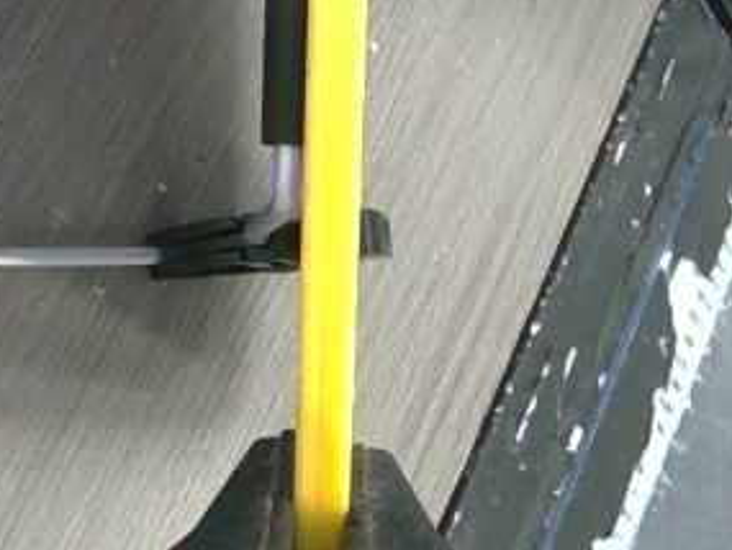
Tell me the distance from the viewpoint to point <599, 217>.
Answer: 46.9 cm.
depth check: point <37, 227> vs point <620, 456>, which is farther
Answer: Point <620, 456>.
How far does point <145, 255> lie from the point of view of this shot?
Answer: 30.4 cm.
